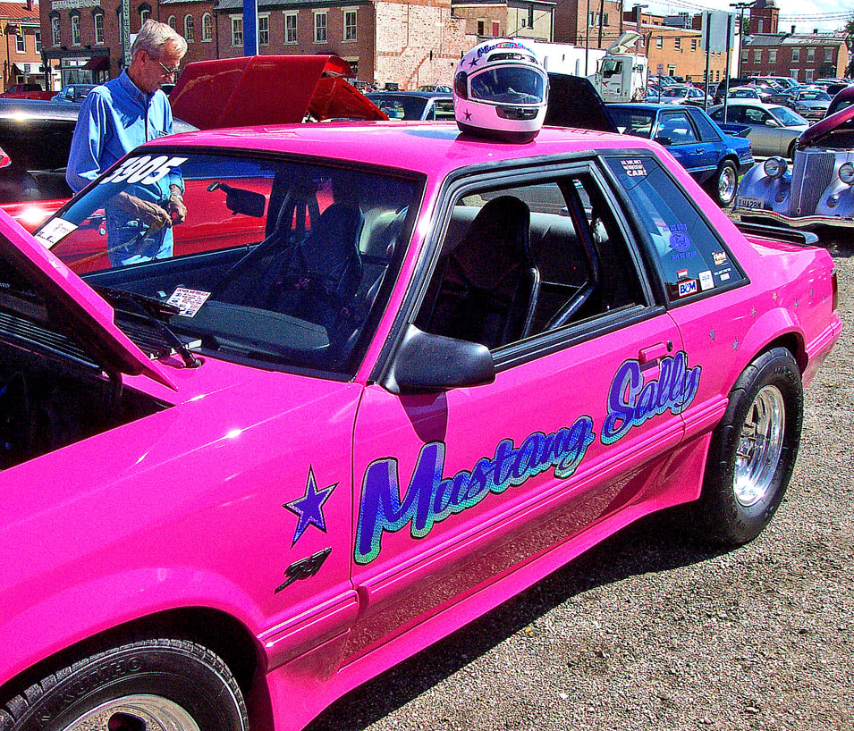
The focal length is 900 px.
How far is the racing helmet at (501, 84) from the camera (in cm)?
274.8
